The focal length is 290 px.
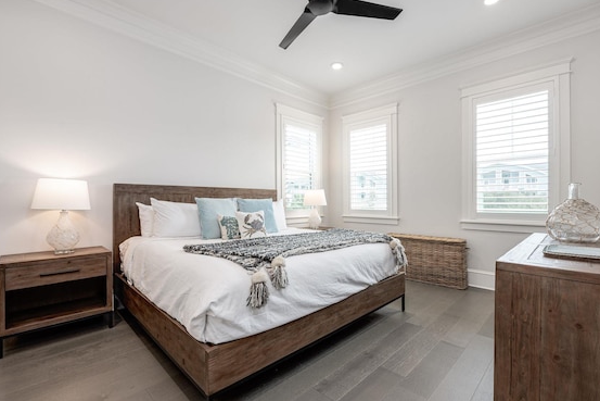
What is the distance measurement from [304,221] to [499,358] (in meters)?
3.70

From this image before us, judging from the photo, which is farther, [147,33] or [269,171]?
[269,171]

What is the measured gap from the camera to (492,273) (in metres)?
3.36

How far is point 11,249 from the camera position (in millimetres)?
2529

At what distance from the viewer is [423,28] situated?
3.09 metres

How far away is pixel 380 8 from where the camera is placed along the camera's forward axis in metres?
2.27

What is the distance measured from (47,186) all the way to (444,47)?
4.26m

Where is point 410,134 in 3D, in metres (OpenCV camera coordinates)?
(1.60, -0.95, 4.10)

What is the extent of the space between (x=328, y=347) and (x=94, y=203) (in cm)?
252

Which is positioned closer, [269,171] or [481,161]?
[481,161]

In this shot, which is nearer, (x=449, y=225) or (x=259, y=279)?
(x=259, y=279)

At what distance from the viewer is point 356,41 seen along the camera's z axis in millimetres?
3404

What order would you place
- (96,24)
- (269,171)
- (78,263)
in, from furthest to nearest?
1. (269,171)
2. (96,24)
3. (78,263)

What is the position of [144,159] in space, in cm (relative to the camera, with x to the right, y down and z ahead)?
(-164, -44, 323)

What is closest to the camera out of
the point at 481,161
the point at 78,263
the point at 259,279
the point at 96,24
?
the point at 259,279

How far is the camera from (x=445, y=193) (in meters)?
3.76

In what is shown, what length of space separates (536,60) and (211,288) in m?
3.95

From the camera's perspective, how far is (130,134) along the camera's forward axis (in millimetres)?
3130

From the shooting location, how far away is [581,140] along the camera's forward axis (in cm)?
279

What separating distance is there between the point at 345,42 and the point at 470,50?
1557 mm

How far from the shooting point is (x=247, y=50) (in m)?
3.71

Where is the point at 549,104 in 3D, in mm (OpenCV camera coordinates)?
(2670, -1019, 2951)

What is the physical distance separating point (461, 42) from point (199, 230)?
369 centimetres
